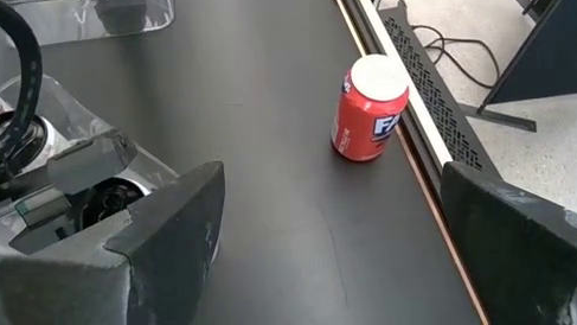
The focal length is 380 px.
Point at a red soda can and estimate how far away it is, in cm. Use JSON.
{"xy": [373, 103], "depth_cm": 35.5}
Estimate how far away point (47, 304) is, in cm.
4.2
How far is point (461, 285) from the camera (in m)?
0.387
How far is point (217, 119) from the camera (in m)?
0.477
